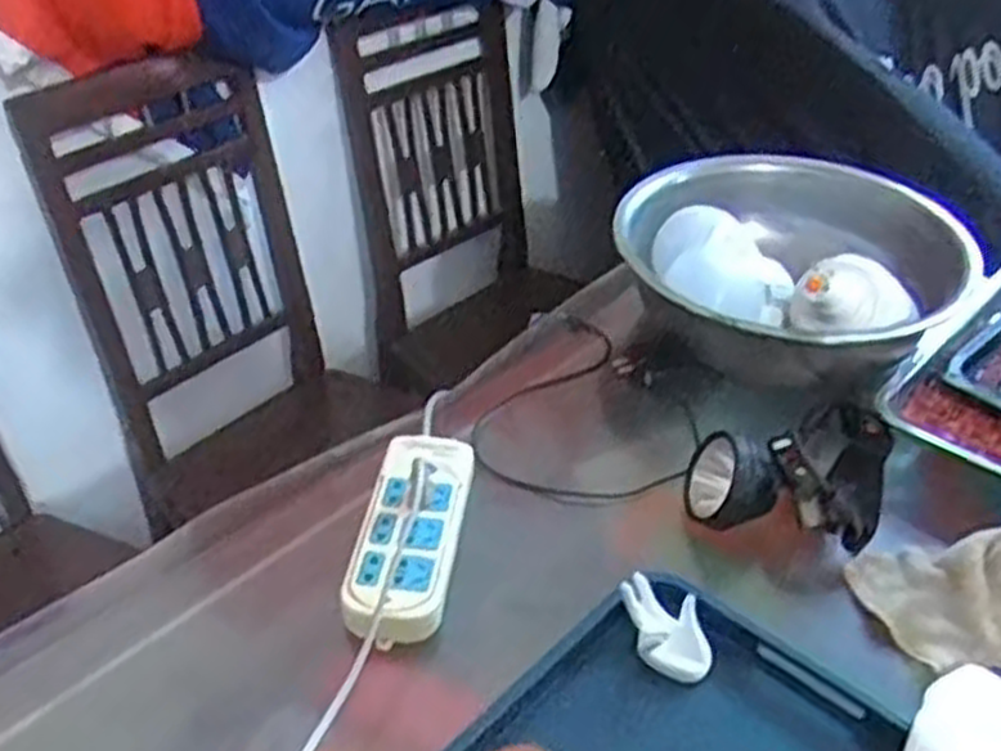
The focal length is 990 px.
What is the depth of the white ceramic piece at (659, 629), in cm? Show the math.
Opposite edges: (643, 573), (674, 680)
True size ≈ 8.3 cm
Apparent size = √((674 - 643)² + (680 - 573)²) = 111 px
Distance = focal length · true size / apparent size = 990 · 8.3 / 111 = 74.0 cm
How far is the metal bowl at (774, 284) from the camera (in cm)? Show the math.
Opposite edges: (621, 256), (984, 256)
True size ≈ 39.5 cm
Apparent size = 984 - 621 = 363 px
Distance = focal length · true size / apparent size = 990 · 39.5 / 363 = 107.7 cm
